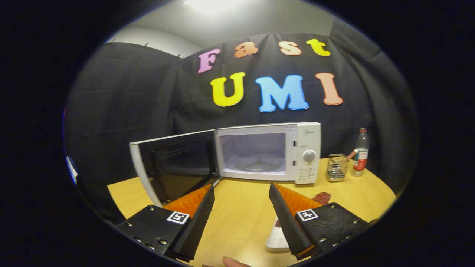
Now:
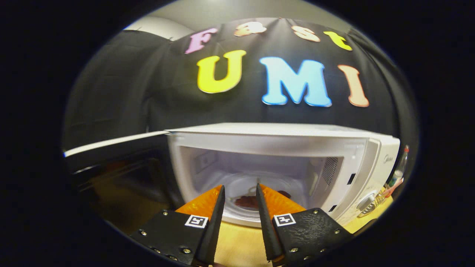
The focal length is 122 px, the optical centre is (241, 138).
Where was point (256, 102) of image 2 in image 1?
[255, 111]
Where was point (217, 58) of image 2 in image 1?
[225, 78]
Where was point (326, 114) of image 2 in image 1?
[305, 113]
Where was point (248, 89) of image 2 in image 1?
[249, 102]
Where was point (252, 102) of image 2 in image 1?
[252, 111]
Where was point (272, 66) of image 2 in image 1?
[264, 84]
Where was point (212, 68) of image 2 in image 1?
[222, 87]
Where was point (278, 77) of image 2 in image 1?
[268, 92]
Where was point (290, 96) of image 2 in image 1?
[277, 105]
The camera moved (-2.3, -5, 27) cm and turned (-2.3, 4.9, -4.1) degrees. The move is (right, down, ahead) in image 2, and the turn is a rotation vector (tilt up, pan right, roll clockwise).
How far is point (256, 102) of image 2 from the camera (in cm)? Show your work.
Match in image 1: (255, 111)
Lens distortion: too large to triangulate
Depth ≈ 51.3 cm
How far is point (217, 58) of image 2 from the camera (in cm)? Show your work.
Match in image 1: (225, 78)
Lens distortion: too large to triangulate
Depth ≈ 54.9 cm
